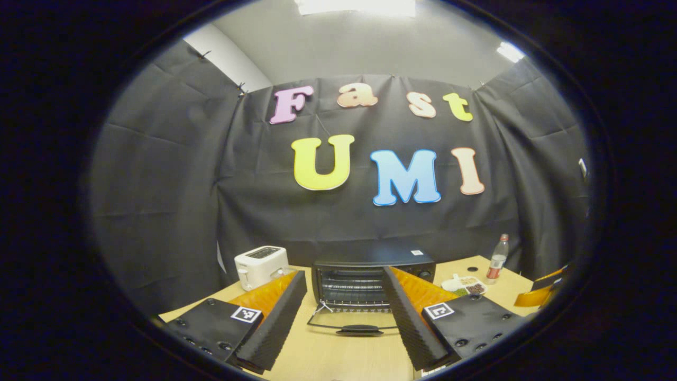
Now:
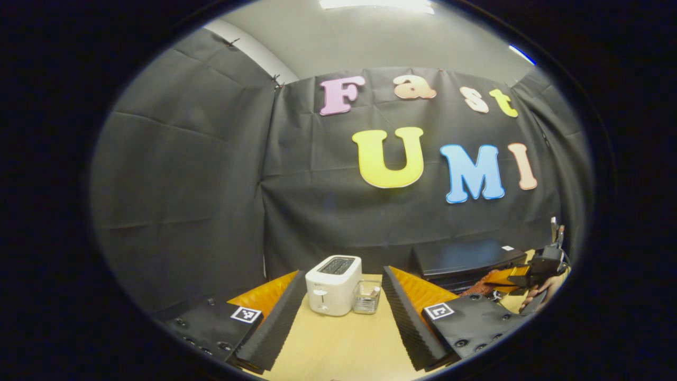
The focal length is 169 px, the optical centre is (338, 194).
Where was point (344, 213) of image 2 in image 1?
[280, 211]
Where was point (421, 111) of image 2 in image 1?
[358, 119]
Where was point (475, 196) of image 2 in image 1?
[405, 199]
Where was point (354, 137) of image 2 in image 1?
[293, 145]
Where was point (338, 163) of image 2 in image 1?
[278, 167]
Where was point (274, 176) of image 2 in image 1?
[227, 177]
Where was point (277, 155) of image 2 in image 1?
[231, 160]
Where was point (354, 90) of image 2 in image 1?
[301, 100]
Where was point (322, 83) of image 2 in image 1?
[277, 93]
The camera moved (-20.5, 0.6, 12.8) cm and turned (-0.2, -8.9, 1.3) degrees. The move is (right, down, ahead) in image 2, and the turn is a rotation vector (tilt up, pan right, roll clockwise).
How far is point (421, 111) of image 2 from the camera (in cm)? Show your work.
In image 1: (358, 119)
Lens distortion: too large to triangulate
Depth by eye ≈ 75.4 cm
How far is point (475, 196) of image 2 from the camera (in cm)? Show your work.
In image 1: (405, 199)
Lens distortion: too large to triangulate
Depth by eye ≈ 63.1 cm
